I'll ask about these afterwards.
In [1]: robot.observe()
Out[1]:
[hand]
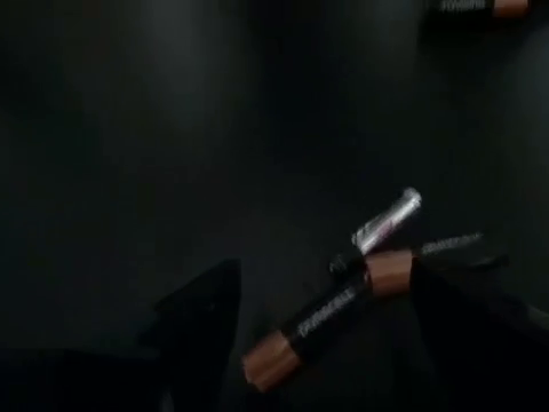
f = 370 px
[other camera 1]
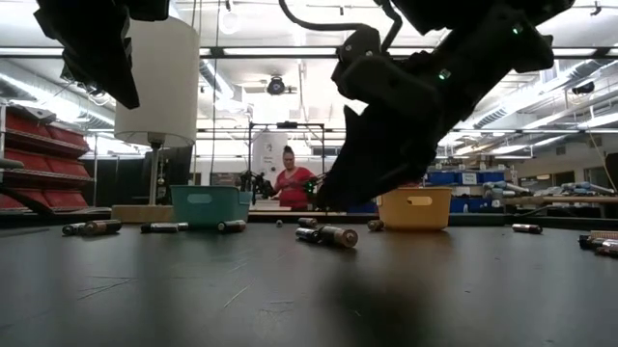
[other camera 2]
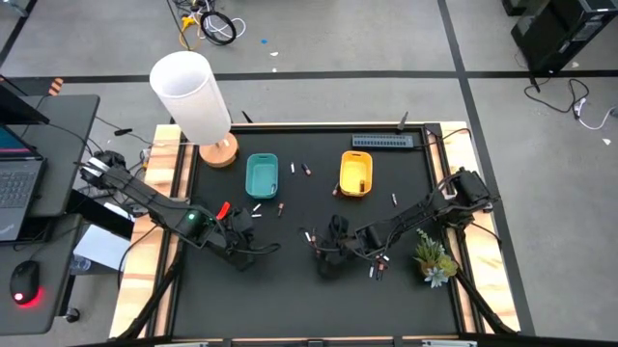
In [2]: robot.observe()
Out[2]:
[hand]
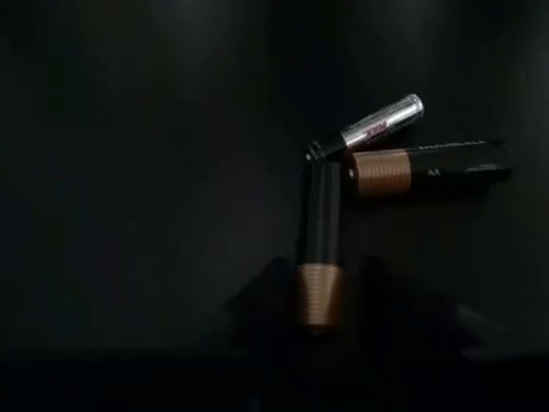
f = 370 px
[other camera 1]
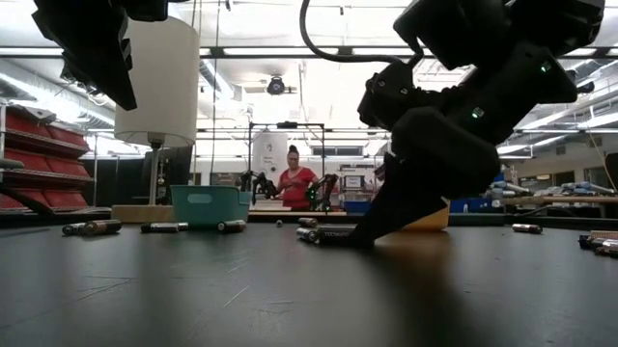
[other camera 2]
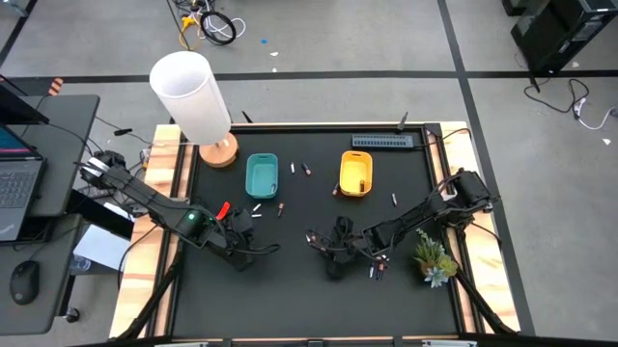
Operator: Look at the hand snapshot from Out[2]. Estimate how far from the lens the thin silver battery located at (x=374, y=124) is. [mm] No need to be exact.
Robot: 117 millimeters
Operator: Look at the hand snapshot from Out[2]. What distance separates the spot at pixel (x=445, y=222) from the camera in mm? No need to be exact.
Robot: 109 millimeters
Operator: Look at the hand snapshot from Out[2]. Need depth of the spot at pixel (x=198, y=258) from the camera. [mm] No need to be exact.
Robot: 108 millimeters
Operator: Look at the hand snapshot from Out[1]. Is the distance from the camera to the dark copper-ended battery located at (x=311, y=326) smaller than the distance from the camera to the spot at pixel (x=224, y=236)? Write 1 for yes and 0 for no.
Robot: 1
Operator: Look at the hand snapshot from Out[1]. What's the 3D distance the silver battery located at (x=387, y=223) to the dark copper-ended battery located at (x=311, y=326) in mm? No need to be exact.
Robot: 49 millimeters
